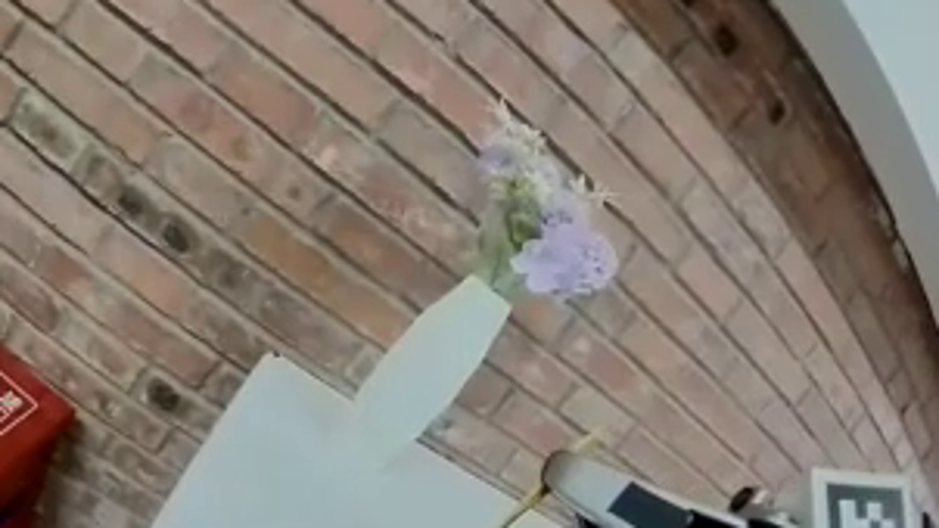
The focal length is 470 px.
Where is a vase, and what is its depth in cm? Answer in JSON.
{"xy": [418, 380], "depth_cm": 41.4}
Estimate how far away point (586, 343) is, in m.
0.587
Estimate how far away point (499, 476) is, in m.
0.626
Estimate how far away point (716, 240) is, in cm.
57.9
